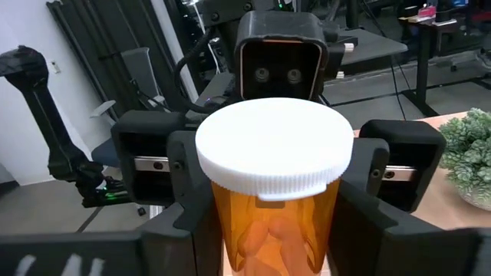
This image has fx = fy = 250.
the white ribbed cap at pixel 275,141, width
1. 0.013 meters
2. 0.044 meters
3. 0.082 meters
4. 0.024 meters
2
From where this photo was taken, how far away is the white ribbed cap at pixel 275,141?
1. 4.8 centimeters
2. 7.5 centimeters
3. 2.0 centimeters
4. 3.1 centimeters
2
